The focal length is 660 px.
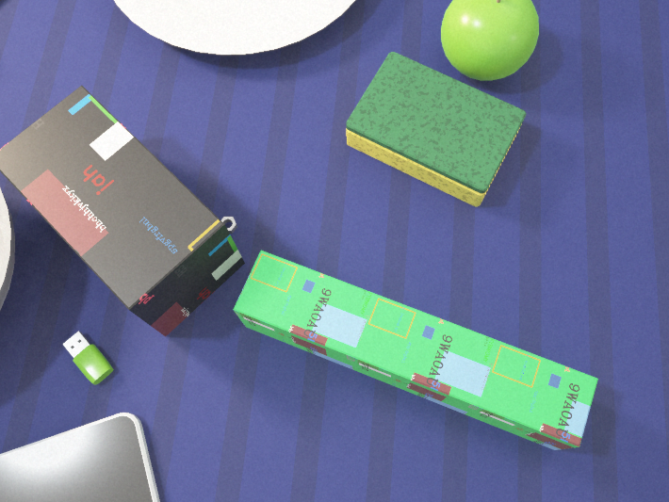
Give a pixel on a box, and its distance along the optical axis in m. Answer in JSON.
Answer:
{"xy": [417, 352], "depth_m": 0.350}

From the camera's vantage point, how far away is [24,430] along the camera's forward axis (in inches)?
15.25

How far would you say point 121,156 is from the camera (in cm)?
36.6

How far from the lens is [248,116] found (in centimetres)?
45.1

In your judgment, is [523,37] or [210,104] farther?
[210,104]

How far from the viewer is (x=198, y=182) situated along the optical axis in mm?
436

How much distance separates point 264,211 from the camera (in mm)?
428

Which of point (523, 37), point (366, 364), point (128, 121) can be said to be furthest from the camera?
point (128, 121)

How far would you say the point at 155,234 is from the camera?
35.0 centimetres

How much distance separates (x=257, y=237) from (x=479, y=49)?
184mm

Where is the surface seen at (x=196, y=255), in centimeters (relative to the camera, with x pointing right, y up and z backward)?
(-7.4, -0.3, -35.3)

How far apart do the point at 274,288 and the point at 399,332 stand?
0.238 ft

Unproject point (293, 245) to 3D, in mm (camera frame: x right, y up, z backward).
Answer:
(-26, 4, -420)

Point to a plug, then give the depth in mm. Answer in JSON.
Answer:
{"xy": [88, 358], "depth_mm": 392}

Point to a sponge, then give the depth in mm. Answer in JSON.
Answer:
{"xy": [433, 127], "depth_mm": 413}

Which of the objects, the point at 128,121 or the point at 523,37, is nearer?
the point at 523,37

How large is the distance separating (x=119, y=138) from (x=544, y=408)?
0.893 feet

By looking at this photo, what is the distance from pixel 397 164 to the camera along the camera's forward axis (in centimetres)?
42.7

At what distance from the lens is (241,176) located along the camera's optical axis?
437 mm

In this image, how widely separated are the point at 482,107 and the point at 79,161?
24.4cm
